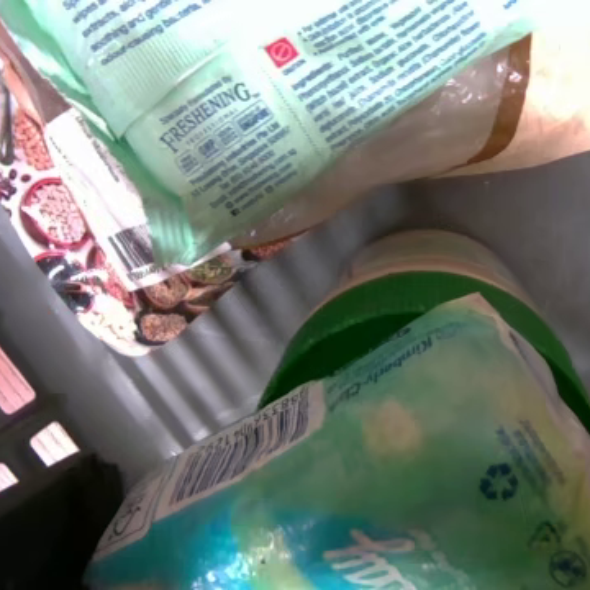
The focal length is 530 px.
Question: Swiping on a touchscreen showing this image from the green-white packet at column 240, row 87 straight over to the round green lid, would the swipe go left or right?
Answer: Right.

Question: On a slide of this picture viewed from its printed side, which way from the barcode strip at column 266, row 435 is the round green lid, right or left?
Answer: Right.

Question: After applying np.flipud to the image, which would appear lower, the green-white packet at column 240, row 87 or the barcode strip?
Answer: The green-white packet.

